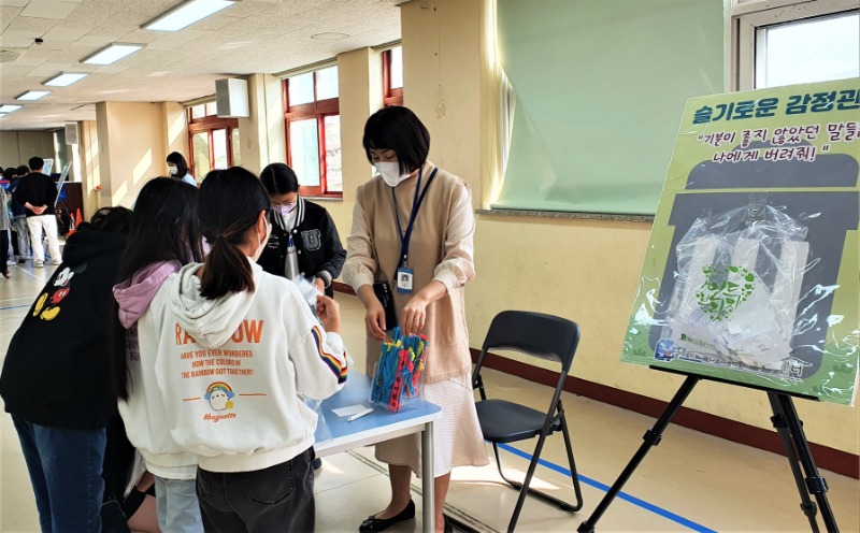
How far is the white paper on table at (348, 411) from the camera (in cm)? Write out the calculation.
Endpoints: (336, 414), (371, 408)
Actual size: about 10.1 cm
Apparent size = sqrt((371 - 336)^2 + (414 - 408)^2) = 36 px
Focal length: about 700 px
Depth = focal length * actual size / apparent size = 700 * 10.1 / 36 = 196.4 cm
